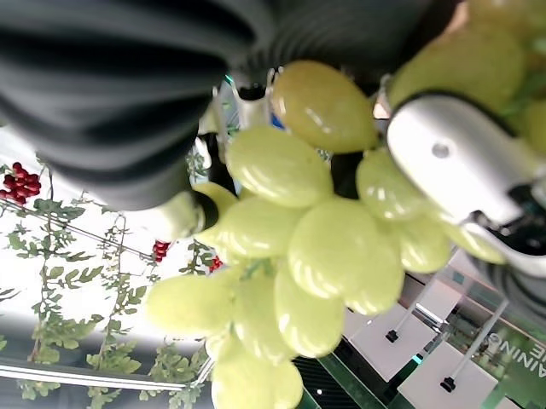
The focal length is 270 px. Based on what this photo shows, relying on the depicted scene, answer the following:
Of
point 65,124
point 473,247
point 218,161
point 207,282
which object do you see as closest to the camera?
point 65,124

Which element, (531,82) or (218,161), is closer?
(531,82)

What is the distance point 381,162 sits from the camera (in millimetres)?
81

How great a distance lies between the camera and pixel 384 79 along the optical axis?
87 mm

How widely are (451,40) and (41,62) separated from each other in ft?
0.297

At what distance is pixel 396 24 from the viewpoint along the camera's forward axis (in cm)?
6.4

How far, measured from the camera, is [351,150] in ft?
0.265

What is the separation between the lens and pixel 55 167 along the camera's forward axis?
0.210 feet

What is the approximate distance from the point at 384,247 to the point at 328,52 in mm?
56

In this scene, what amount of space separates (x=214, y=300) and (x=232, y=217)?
0.033 meters

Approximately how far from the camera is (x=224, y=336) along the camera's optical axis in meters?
0.101

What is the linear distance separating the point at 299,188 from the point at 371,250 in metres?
0.027

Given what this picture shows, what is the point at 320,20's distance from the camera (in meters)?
0.060

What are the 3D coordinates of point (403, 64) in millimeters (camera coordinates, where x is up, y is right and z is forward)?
(43, 40, 76)

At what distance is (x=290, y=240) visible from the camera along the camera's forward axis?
3.24 inches

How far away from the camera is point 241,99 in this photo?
133 millimetres

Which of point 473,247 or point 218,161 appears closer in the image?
point 473,247

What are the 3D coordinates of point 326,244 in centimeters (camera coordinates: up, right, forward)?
(-0.8, 1.8, 7.4)

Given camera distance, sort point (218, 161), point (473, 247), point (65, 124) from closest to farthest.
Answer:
point (65, 124) → point (473, 247) → point (218, 161)

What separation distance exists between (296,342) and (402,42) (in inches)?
3.49

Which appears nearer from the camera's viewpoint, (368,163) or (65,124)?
(65,124)

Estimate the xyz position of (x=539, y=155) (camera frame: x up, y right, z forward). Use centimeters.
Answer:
(1.4, 6.5, 6.2)

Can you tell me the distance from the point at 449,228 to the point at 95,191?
98 mm
